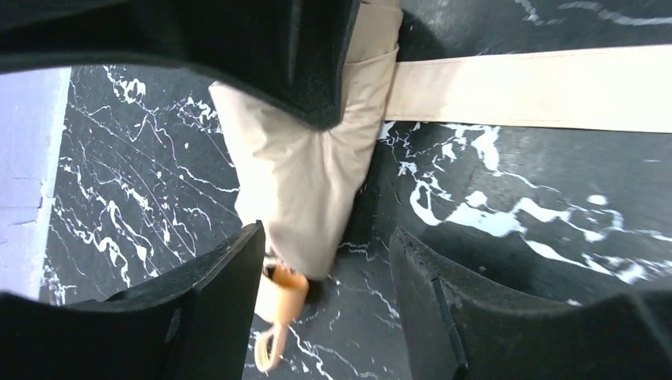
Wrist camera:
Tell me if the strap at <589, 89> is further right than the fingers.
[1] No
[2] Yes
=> [2]
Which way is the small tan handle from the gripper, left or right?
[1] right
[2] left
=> [2]
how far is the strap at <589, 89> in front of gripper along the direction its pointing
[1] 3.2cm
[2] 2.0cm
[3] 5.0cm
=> [1]
